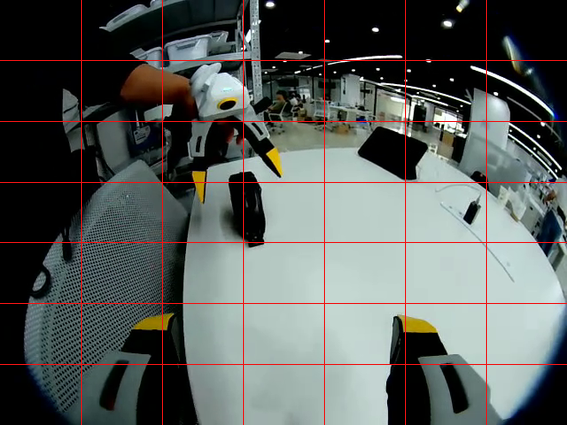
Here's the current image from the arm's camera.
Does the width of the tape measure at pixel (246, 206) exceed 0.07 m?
no

